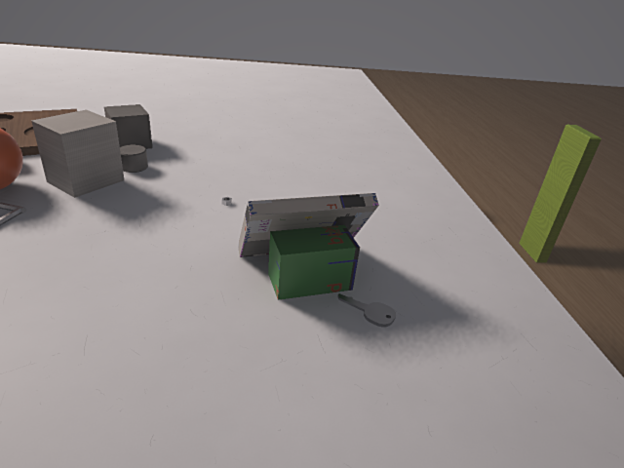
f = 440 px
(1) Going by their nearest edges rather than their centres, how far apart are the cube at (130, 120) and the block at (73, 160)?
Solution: Around 4.7 cm
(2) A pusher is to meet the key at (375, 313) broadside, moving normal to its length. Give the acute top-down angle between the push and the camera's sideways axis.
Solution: Around 61 degrees
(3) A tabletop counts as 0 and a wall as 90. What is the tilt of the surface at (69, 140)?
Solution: Around 90 degrees
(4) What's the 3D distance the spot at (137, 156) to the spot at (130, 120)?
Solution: Around 7.1 cm
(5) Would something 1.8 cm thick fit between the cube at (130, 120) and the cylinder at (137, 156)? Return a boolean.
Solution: True
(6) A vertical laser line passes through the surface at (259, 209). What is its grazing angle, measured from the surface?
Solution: Around 55 degrees
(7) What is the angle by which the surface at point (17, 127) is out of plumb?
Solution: Around 90 degrees
